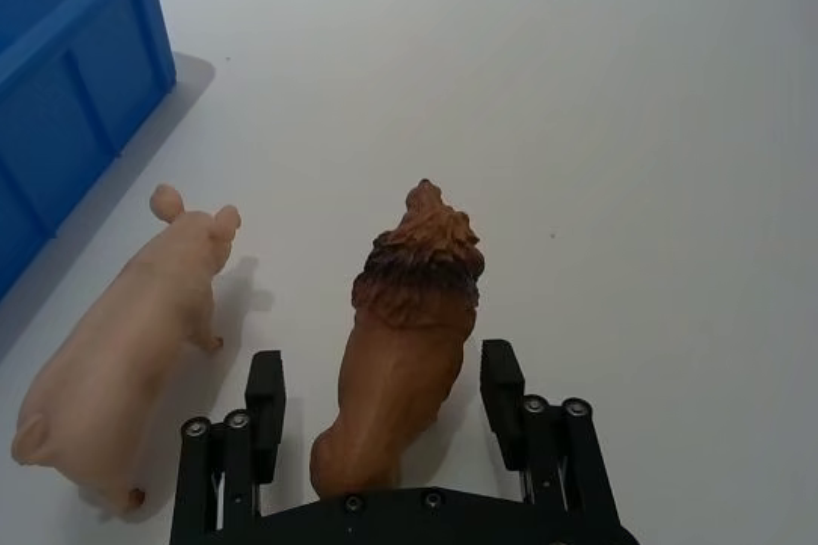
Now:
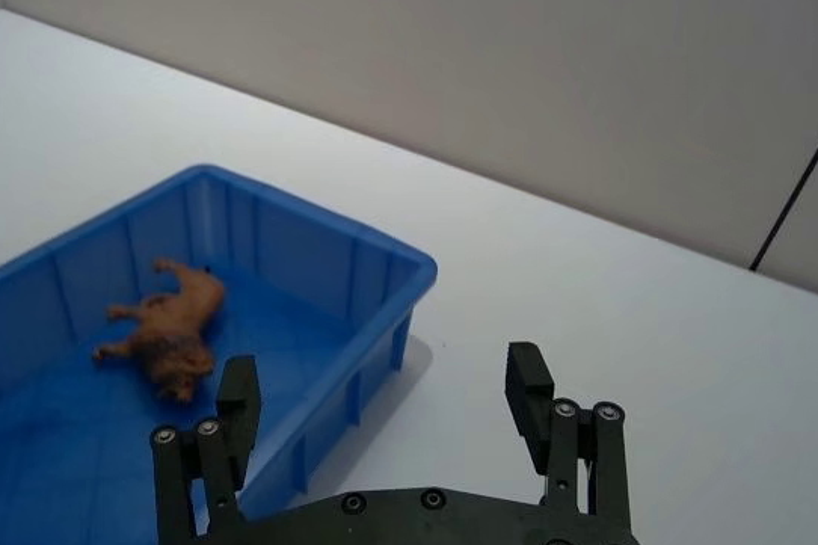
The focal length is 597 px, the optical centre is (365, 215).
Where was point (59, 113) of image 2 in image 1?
out of view
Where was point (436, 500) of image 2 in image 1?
on the gripper
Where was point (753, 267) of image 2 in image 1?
out of view
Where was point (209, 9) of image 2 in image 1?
out of view
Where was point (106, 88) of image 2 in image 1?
out of view
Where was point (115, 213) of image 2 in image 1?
out of view
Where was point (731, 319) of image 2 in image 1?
out of view
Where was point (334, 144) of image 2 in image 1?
out of view
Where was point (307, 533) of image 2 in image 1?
on the gripper
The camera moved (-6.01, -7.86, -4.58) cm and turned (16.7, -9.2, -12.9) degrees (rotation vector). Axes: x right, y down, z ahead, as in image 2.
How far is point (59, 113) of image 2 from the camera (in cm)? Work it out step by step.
Match in image 1: out of view, so can't triangulate
Depth by eye ≈ 58.4 cm
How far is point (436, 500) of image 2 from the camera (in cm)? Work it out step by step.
Match in image 1: it moves with the camera, so can't triangulate
Depth by eye ≈ 11.0 cm
